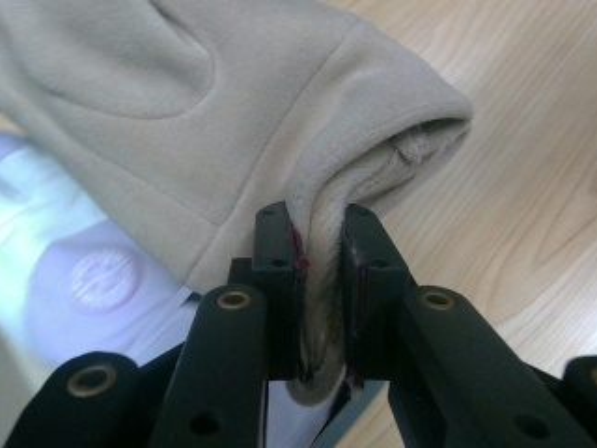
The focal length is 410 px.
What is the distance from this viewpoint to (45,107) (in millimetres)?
149

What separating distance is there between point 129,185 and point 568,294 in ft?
0.653

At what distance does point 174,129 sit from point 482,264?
0.164 metres

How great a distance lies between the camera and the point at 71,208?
0.190 meters

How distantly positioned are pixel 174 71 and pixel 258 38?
0.105 feet

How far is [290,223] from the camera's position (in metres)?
0.099

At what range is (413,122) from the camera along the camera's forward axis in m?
0.106

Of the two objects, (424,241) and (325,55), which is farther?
(424,241)

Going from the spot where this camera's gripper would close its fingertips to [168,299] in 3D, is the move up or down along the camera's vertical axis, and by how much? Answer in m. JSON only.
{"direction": "down", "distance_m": 0.026}

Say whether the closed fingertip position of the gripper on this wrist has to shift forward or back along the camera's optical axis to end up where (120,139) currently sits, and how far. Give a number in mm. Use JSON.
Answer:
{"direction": "forward", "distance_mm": 20}

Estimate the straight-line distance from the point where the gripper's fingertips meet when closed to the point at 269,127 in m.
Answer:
0.039

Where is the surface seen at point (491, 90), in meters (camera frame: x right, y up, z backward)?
(0.114, 0.079, -0.247)

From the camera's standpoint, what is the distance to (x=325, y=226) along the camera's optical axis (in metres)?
0.102

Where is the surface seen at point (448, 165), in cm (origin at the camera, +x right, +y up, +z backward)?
(8.5, 3.3, -23.5)

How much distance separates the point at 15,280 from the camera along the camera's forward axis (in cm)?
17.7

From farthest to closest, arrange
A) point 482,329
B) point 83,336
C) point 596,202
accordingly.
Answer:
point 596,202
point 83,336
point 482,329

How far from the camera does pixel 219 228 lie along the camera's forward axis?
0.113m

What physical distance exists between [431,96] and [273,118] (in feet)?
0.149

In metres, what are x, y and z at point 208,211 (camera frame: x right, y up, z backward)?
(-0.027, 0.004, -0.117)

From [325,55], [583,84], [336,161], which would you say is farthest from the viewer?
[583,84]

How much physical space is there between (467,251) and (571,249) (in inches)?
1.84

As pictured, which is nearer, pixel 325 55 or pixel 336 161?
pixel 336 161

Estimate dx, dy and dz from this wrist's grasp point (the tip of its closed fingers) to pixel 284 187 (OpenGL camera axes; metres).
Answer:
(-0.007, 0.017, -0.002)

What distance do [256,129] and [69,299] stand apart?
113mm

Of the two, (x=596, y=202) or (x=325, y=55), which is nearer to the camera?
(x=325, y=55)

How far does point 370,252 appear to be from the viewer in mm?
81

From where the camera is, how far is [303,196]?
0.105 metres
